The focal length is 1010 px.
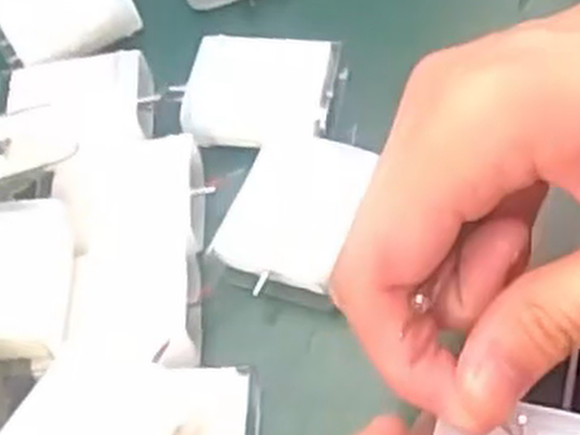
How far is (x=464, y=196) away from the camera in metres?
0.211

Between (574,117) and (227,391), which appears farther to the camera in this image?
(227,391)

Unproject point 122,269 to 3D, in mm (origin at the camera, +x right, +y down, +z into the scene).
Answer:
(-51, 16, 319)

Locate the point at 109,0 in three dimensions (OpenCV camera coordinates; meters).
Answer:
(-0.068, -0.083, 0.398)

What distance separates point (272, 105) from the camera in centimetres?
35.6

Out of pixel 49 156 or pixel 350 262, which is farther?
pixel 49 156

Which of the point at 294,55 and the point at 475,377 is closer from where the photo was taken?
the point at 475,377

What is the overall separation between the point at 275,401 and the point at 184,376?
0.030m

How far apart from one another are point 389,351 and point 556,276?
41mm

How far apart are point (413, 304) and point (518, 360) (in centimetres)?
2.6

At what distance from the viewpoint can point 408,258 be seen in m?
0.220

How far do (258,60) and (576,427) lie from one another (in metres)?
0.188

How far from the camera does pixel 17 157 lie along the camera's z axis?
30.6 centimetres

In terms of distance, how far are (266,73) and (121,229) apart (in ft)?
0.253

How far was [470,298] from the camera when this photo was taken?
0.235 meters

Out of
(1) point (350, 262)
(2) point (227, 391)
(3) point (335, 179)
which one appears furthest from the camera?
(3) point (335, 179)

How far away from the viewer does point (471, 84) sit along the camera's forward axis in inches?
8.38

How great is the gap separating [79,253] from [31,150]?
0.036 meters

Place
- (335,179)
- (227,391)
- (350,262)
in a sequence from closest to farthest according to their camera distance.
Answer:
1. (350,262)
2. (227,391)
3. (335,179)

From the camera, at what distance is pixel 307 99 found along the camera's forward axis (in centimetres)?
35.4

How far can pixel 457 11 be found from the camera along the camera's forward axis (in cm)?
38.7

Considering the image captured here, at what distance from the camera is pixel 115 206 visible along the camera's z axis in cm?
33.5

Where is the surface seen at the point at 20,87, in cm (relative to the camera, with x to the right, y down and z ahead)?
(-9.5, -4.6, 37.6)
